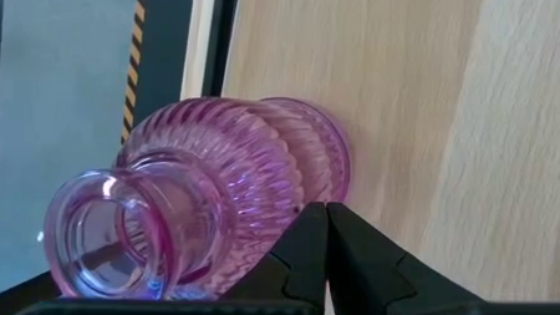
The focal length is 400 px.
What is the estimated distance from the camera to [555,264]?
6.57 inches

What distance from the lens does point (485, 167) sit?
17.1 centimetres

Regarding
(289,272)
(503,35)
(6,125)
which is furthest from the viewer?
(6,125)

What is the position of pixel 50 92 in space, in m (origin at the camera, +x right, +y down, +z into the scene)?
(-0.767, -0.216, 1.357)

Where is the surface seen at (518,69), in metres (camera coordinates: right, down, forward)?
(0.099, -0.037, 0.162)

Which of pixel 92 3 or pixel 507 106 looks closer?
pixel 507 106

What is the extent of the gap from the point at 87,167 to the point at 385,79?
4.410 ft

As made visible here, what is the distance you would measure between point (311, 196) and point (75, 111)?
139.0cm

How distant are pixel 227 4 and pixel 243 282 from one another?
0.636 ft

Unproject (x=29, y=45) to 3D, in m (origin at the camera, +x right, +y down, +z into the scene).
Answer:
(-0.846, -0.378, 1.367)

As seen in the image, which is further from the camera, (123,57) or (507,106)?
(123,57)

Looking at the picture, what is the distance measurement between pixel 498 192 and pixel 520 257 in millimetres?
30

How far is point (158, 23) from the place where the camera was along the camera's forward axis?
1204 mm

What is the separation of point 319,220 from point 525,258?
129 mm

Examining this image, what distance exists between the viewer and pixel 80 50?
4.281ft

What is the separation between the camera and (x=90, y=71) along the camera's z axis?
4.266 ft

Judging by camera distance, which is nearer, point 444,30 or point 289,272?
point 289,272

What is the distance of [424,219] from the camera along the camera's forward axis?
0.182 m

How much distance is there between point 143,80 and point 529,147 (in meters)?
1.217

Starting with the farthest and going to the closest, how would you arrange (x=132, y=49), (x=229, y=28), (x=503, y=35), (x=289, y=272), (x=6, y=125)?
1. (x=6, y=125)
2. (x=132, y=49)
3. (x=229, y=28)
4. (x=503, y=35)
5. (x=289, y=272)

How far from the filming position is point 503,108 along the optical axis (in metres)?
0.166

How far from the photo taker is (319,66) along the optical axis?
0.611 feet

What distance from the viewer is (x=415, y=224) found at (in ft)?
0.600
